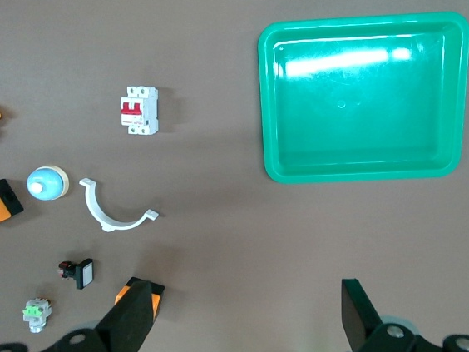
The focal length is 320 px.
will need to grip the green tray at x=362, y=94, how wide is it
[cm] No need to be exact.
about 33 cm

